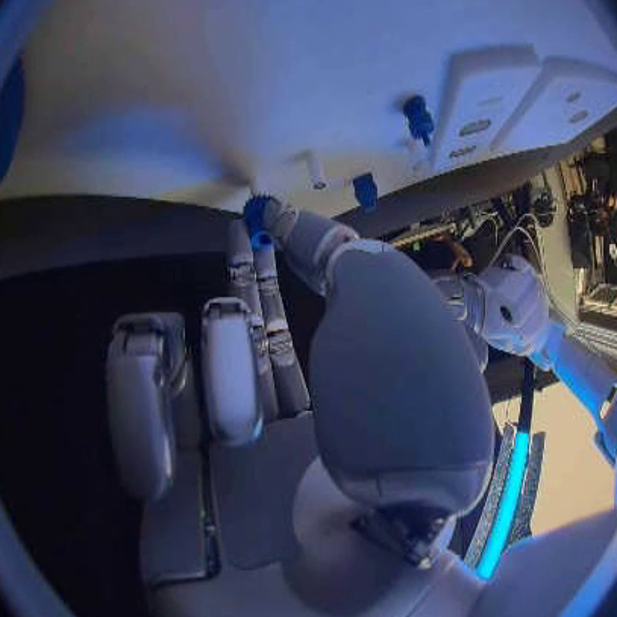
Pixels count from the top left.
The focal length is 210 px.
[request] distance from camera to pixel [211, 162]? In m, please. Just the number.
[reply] 0.096
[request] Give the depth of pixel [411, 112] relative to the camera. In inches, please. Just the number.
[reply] 3.3
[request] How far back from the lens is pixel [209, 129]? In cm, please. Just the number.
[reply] 7.4
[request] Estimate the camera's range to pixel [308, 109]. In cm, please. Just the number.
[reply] 8.1
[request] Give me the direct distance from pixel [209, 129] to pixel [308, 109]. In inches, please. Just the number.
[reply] 1.9
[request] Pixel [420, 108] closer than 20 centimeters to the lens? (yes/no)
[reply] Yes.
